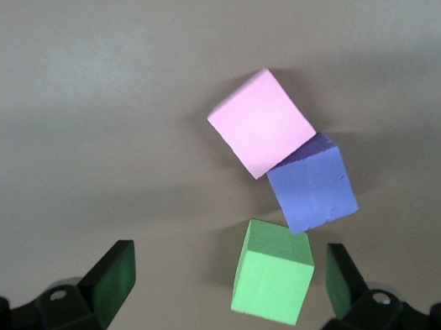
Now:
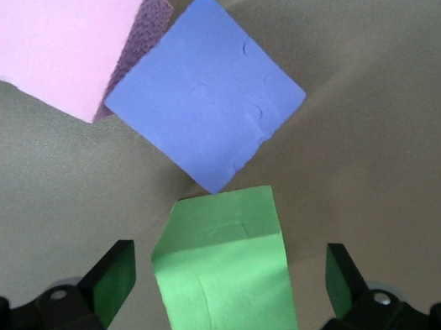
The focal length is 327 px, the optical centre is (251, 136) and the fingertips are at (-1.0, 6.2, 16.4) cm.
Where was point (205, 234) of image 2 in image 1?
[273, 249]
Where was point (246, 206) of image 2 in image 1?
[294, 242]
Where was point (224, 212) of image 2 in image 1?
[282, 240]
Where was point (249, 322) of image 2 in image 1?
[275, 304]
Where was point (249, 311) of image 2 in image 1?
[278, 298]
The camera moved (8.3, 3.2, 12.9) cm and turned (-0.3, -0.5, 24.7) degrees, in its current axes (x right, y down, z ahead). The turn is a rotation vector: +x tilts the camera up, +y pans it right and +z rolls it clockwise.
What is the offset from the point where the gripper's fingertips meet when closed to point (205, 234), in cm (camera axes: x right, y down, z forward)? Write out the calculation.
In image 1: (273, 249)
Lens distortion: small
With the camera's turn undone = (273, 249) rotated by (0.3, 0.5, -24.7) degrees = (321, 227)
Disparity in x = 321 − 205 = 116 px
Pixels from centre = 321 − 251 = 70 px
Depth = (focal length × move right − pixels from centre × move ahead) ÷ disparity = (327 × 8.3 − 70 × 12.9) ÷ 116 = (2714.1 − 903) ÷ 116 = 1811.1 ÷ 116 = 15.6 cm
Right of the camera = (x − centre x) × depth ÷ focal length = (205 − 251) × 15.6 ÷ 327 = -2.2 cm
Down from the camera = (y − centre y) × depth ÷ focal length = (234 − 136) × 15.6 ÷ 327 = 4.7 cm
From the fingertips = (right, down, depth) − fingertips = (-2.2, 4.7, 15.6) − (-1.0, 6.2, 16.4) = (-1.2, -1.5, -0.8) cm
Would the fingertips close on that exact spot? maybe
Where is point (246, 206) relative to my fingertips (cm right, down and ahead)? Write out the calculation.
In image 1: (294, 242)
Lens distortion: small
With the camera's turn undone = (294, 242) rotated by (0.3, 0.5, -24.7) degrees = (337, 212)
Disparity in x = 337 − 246 = 91 px
Pixels from centre = 337 − 251 = 86 px
Depth = (focal length × move right − pixels from centre × move ahead) ÷ disparity = (327 × 8.3 − 86 × 12.9) ÷ 91 = (2714.1 − 1109.4) ÷ 91 = 1604.7 ÷ 91 = 17.6 cm
Right of the camera = (x − centre x) × depth ÷ focal length = (246 − 251) × 17.6 ÷ 327 = -0.3 cm
Down from the camera = (y − centre y) × depth ÷ focal length = (206 − 136) × 17.6 ÷ 327 = 3.8 cm
From the fingertips = (right, down, depth) − fingertips = (-0.3, 3.8, 17.6) − (-1.0, 6.2, 16.4) = (0.7, -2.4, 1.2) cm
Would the fingertips close on that exact spot? no
